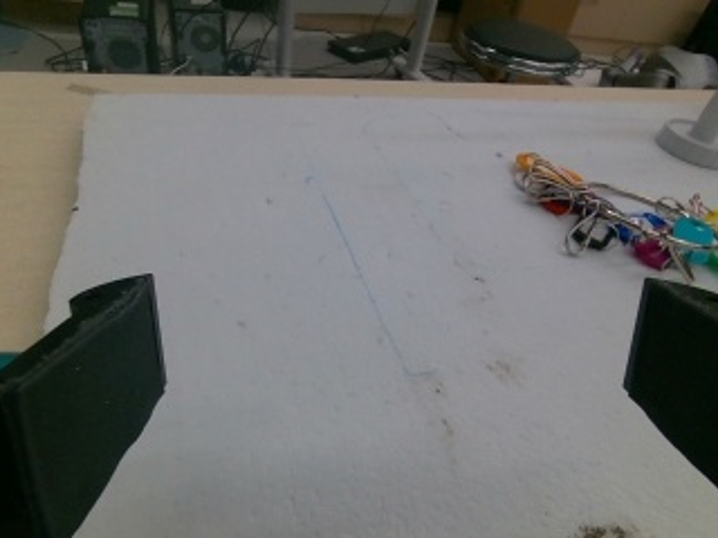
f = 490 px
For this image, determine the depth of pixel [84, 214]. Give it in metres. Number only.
0.242
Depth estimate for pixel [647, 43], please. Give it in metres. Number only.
2.543
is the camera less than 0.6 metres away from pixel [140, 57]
no
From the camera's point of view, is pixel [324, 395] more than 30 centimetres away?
no
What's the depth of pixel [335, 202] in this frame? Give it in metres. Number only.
0.282
